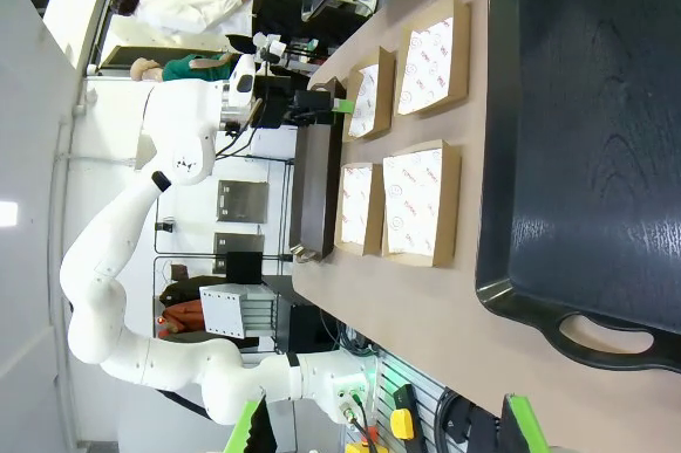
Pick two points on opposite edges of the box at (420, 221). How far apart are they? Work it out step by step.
Real span ≈ 15.2 cm
Opposite edges: (420, 265), (422, 144)
Span in the image = √((422 - 420)² + (265 - 144)²) = 121 px
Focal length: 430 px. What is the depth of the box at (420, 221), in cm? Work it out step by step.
Distance from the camera = focal length · real span / span in the image = 430 · 15.2 / 121 = 54.0 cm
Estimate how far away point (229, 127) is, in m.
0.634
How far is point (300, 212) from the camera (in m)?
1.047
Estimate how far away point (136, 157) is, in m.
3.549
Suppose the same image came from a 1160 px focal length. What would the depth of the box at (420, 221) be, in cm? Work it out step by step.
Distance from the camera = focal length · real span / span in the image = 1160 · 15.2 / 121 = 145.7 cm
